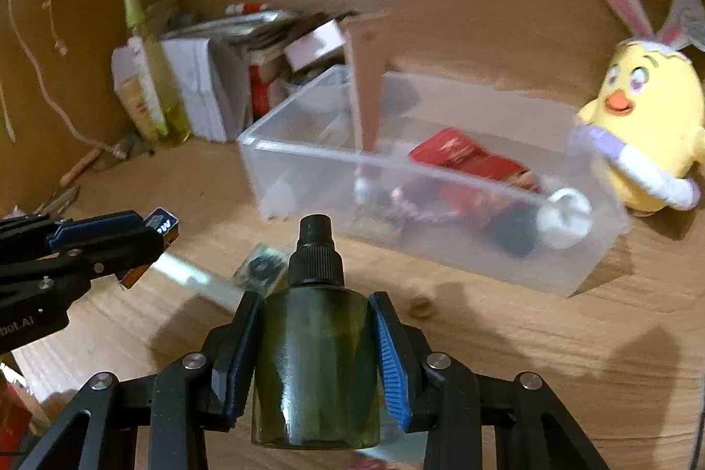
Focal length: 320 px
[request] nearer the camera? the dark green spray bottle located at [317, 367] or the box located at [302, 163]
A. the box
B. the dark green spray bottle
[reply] B.
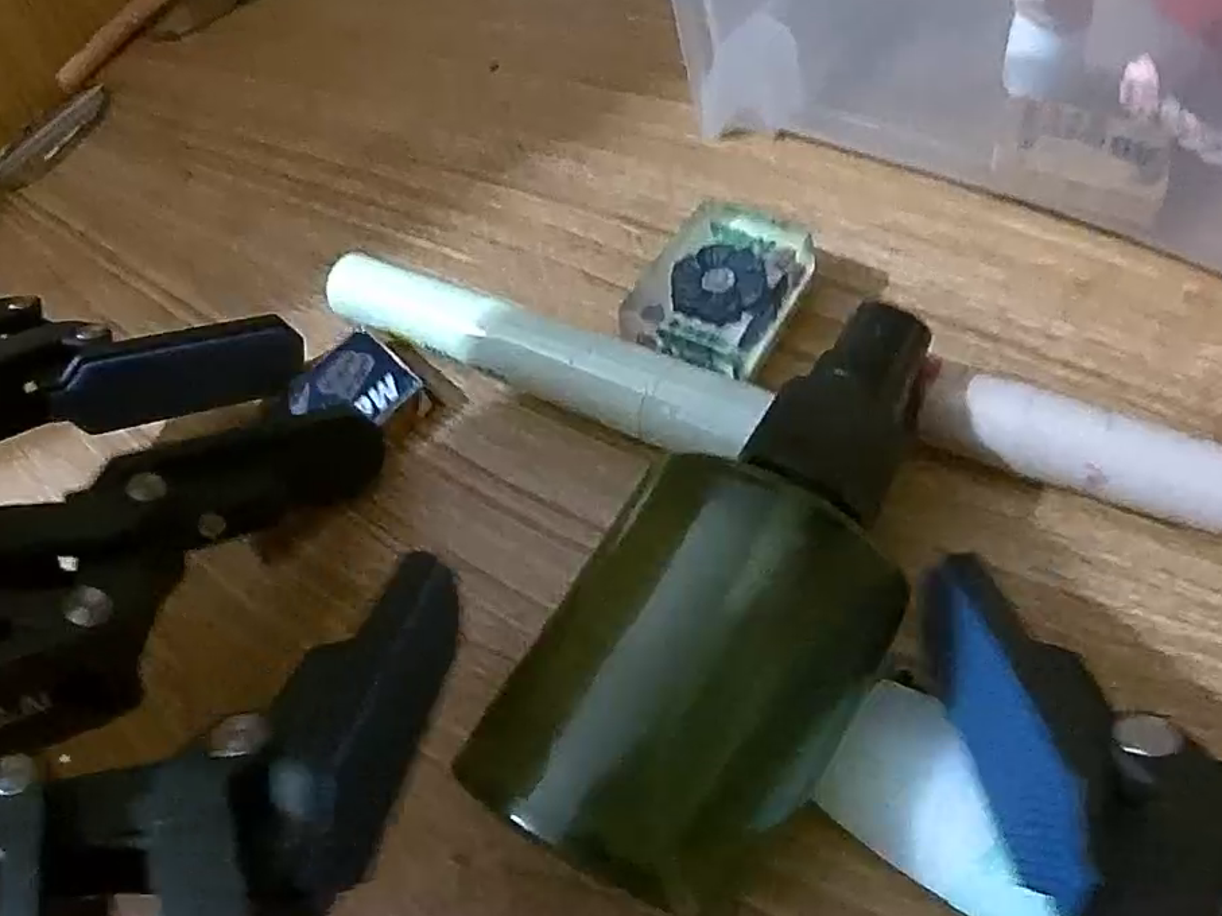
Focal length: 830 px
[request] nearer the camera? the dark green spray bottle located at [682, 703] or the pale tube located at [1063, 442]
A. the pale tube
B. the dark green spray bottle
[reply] B.
